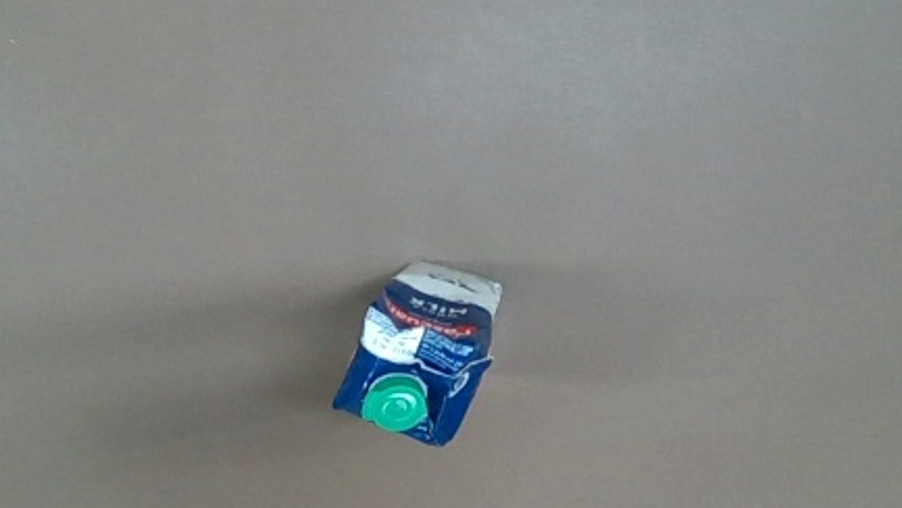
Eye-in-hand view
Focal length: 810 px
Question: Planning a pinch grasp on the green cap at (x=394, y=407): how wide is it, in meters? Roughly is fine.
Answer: Somewhere near 0.03 meters.

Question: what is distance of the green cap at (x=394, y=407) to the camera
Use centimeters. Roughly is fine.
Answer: Maybe 43 centimeters.

